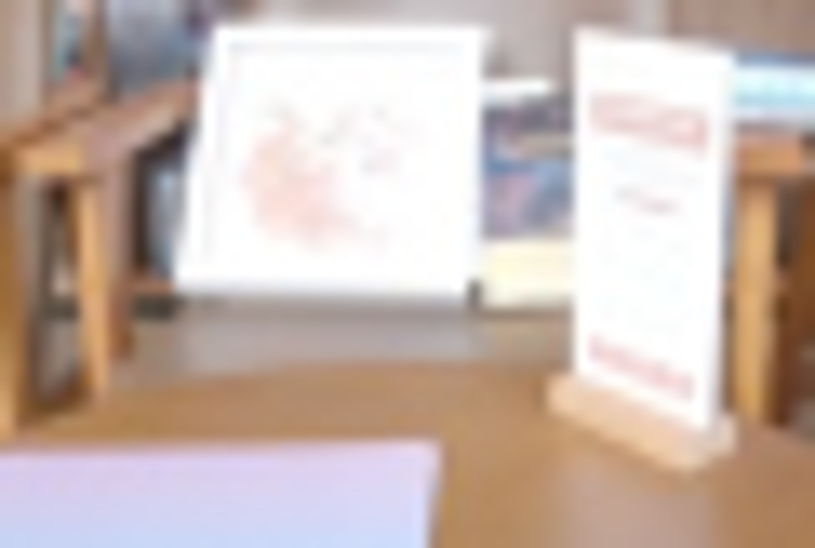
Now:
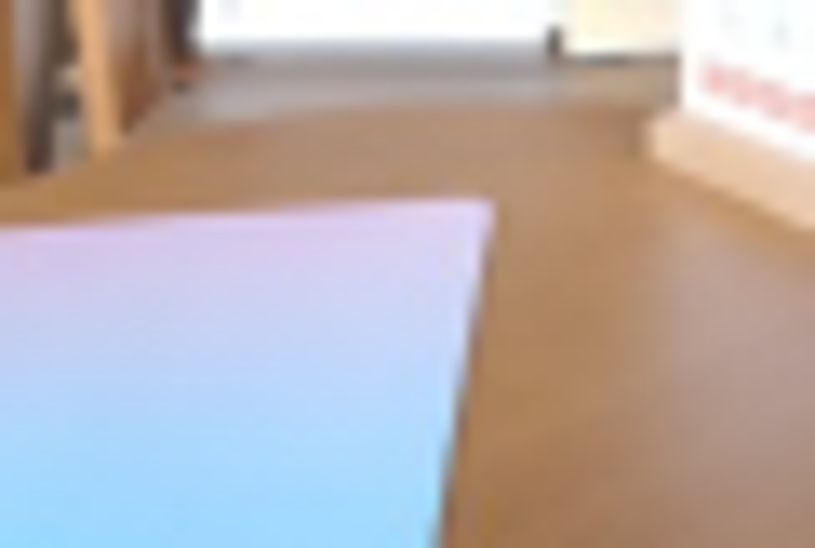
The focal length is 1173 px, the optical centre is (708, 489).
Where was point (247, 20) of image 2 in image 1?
[218, 265]
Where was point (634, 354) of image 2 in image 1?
out of view
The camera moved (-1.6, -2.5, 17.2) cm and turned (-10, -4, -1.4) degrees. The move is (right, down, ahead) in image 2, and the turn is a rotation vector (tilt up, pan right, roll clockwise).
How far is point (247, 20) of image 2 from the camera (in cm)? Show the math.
Match in image 1: (218, 265)
Lens distortion: too large to triangulate
Depth ≈ 83.8 cm
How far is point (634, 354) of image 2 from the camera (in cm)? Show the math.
Match in image 1: out of view, so can't triangulate
Depth ≈ 35.5 cm
